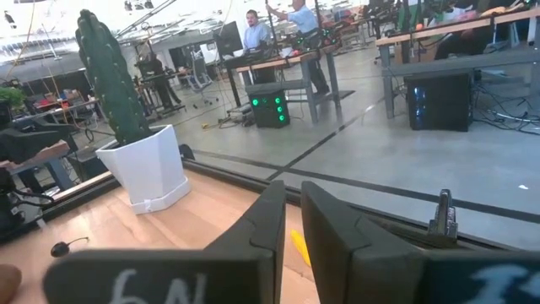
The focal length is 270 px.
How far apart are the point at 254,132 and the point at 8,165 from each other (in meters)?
3.32

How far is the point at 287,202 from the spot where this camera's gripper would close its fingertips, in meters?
0.34

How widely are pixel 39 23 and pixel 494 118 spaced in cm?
528.9

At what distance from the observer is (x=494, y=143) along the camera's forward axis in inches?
81.52

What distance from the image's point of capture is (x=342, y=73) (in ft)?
12.77

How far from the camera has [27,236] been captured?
57.9 centimetres

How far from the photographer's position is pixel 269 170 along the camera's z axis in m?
2.60

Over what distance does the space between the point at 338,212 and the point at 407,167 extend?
2242mm

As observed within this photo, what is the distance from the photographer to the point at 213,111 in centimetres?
444.5

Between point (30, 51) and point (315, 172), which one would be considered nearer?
point (315, 172)

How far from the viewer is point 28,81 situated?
11.605 ft

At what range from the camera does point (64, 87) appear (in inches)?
147.81

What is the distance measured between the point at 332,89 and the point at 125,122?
3.29 m

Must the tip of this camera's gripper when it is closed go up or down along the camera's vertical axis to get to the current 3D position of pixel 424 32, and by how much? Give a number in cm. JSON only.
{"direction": "up", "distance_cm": 93.2}

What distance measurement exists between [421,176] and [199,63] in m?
3.48

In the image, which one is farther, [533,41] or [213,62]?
[213,62]

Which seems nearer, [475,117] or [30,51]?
[475,117]

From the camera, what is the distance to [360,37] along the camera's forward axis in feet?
11.01

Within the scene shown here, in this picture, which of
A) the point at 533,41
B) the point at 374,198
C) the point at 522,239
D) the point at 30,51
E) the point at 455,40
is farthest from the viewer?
the point at 30,51

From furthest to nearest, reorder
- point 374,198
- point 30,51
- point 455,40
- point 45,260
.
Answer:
point 30,51, point 455,40, point 374,198, point 45,260

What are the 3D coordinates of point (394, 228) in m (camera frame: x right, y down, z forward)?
(0.147, 0.090, 0.319)

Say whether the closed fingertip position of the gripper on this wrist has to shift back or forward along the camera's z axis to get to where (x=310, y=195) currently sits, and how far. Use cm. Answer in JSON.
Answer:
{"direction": "back", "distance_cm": 2.1}

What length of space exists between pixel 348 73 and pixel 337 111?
0.67 meters

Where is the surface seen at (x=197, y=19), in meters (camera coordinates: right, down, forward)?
(-1.046, -1.915, 3.925)

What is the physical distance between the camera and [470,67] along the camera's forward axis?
2263 mm

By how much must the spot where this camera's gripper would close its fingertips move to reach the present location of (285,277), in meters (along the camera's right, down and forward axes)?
(0.008, 0.123, 0.197)

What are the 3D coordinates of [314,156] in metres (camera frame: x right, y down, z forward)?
(0.432, 0.049, 2.626)
